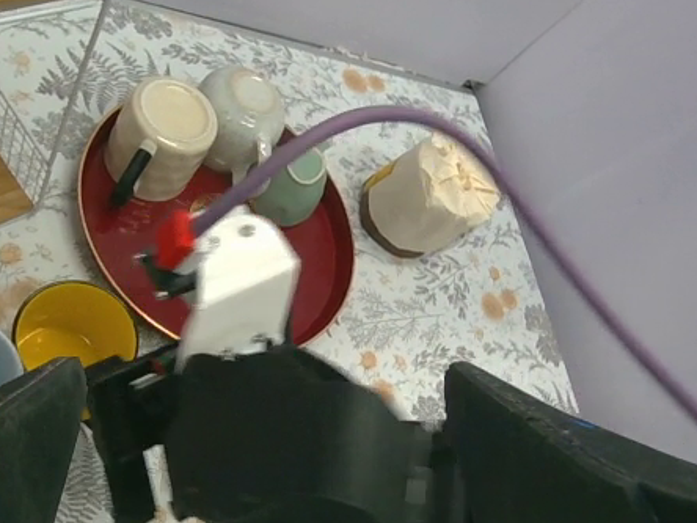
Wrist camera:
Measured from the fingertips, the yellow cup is 14.8 inches away.
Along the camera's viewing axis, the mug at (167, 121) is 21.3 inches out.
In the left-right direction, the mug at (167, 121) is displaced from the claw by 3.6 inches to the left.
